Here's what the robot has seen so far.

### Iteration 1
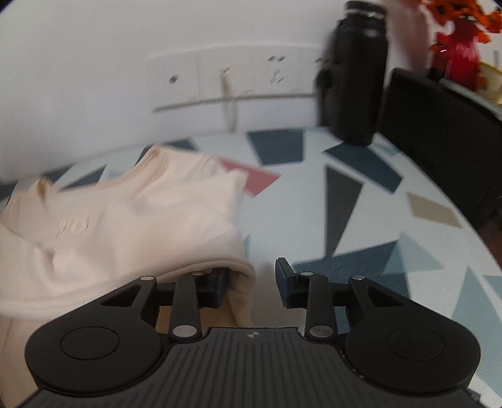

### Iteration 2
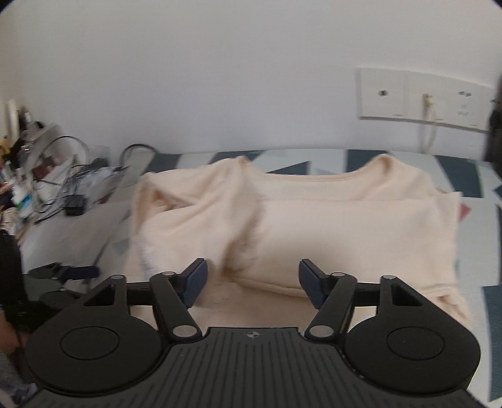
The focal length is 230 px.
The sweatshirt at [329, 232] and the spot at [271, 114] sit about 0.258 m from each other.
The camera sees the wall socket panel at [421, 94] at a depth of 0.283 m.
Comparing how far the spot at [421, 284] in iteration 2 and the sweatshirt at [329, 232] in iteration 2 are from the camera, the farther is the sweatshirt at [329, 232] in iteration 2.
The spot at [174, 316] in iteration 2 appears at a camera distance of 0.064 m.
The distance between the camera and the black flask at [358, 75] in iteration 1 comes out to 0.288 m.
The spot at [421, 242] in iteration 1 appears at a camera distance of 0.206 m.
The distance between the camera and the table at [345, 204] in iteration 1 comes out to 0.253 m.
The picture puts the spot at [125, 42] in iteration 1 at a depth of 0.262 m.
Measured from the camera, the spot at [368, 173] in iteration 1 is 0.299 m away.
